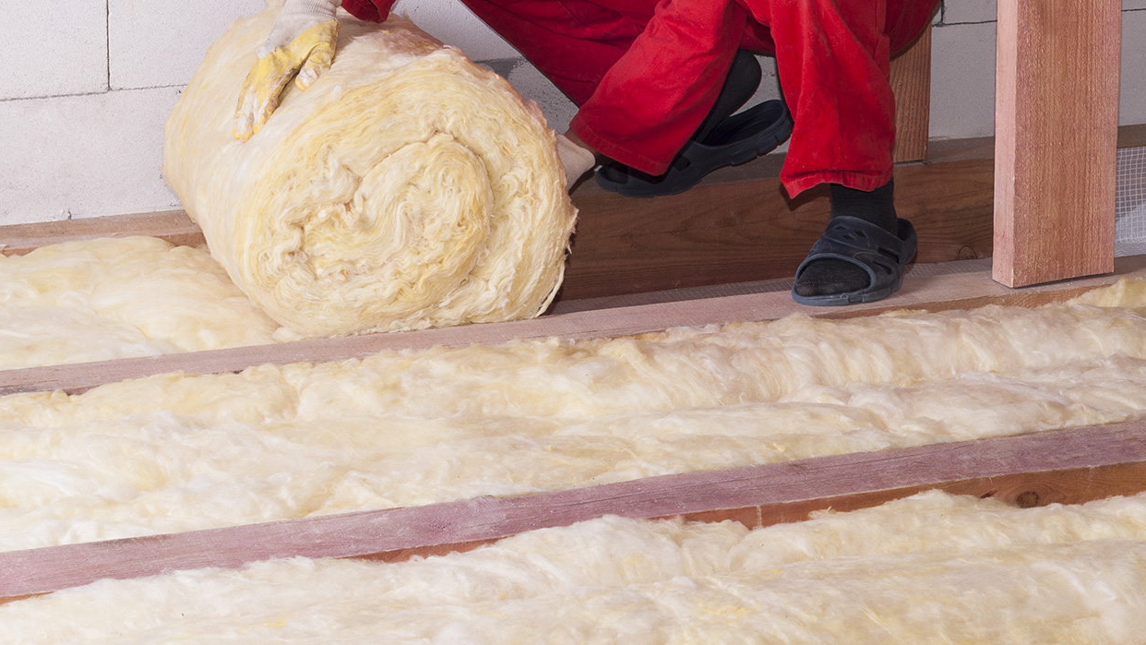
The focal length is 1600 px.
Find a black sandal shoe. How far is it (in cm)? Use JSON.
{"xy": [709, 153], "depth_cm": 200.5}
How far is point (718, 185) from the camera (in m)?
1.979
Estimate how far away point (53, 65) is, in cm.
208.4
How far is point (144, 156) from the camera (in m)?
2.141
